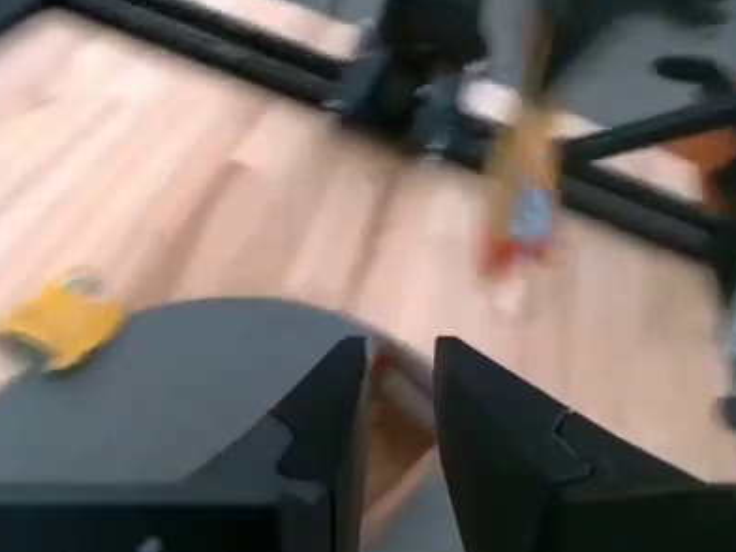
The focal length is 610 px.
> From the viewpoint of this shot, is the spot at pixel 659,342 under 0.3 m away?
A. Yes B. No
B
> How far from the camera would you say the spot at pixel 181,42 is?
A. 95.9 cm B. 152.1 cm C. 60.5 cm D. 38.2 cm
C
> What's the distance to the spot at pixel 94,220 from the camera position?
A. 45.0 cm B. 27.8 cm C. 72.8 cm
A
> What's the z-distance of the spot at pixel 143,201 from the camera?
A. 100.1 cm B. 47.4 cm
B
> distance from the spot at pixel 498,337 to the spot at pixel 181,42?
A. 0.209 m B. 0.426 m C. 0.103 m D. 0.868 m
B
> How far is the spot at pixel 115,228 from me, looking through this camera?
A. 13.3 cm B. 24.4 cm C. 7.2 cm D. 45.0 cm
D
